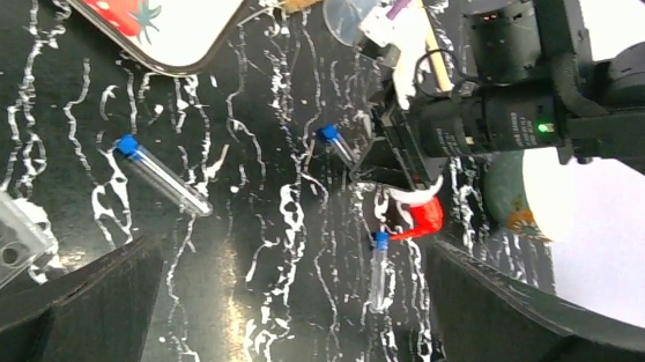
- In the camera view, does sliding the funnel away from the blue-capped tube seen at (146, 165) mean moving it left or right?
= right
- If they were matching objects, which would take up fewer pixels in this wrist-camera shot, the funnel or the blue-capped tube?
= the funnel
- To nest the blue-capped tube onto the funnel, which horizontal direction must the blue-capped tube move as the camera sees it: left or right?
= right
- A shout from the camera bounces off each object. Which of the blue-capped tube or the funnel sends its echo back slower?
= the funnel
